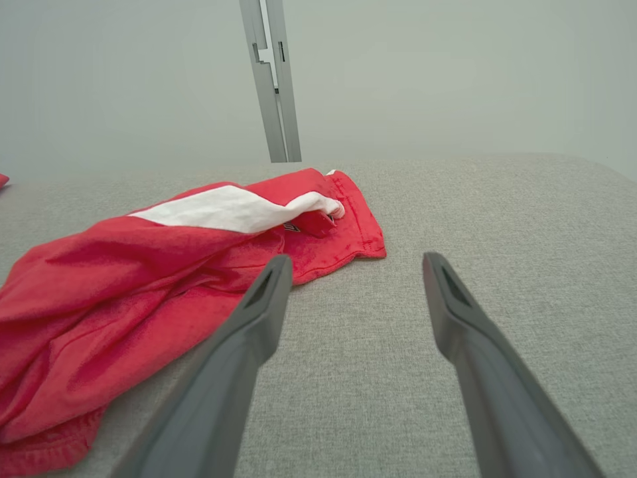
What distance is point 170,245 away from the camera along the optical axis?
8.01 inches

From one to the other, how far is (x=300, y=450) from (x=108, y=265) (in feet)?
0.484

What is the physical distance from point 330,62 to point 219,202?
569 millimetres

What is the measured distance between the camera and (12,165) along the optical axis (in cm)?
86.3

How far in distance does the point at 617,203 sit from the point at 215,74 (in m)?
0.725

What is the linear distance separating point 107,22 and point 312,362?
2.624 feet

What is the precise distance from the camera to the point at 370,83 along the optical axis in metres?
0.681

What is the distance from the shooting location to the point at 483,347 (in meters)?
0.070

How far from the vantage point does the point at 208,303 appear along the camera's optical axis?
0.716ft

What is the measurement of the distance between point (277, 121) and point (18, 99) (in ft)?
1.938

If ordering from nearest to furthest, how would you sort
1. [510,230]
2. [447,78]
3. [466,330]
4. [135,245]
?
[466,330] < [135,245] < [510,230] < [447,78]

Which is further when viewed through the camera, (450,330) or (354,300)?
(354,300)

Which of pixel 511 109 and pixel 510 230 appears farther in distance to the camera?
pixel 511 109

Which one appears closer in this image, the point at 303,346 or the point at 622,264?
the point at 303,346

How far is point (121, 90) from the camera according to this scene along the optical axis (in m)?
0.735

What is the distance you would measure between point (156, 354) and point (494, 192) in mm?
346

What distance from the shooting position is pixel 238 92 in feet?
2.354

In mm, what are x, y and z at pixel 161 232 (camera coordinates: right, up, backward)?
(-93, 4, -203)

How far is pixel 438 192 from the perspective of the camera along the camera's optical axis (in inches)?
13.97

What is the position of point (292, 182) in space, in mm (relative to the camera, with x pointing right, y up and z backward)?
(-23, 51, -300)

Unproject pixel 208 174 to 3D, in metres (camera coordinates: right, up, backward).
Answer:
(-0.146, 0.086, -0.451)

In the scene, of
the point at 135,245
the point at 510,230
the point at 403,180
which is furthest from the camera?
the point at 403,180

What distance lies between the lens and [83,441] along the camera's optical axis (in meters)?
0.171
